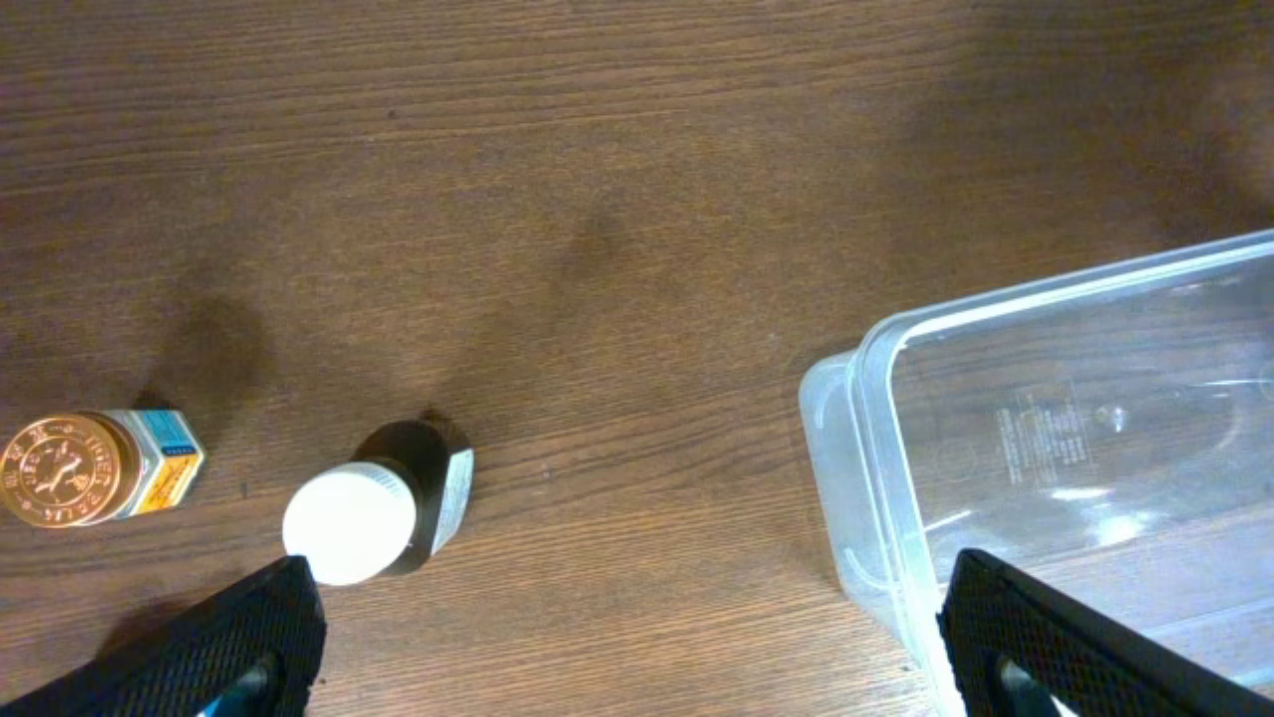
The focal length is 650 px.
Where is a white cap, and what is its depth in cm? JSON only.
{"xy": [351, 508], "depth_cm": 16.6}
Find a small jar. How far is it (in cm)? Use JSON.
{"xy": [100, 467], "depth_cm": 21.7}
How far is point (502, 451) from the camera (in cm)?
28.0
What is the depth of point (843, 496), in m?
0.284
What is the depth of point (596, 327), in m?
0.288
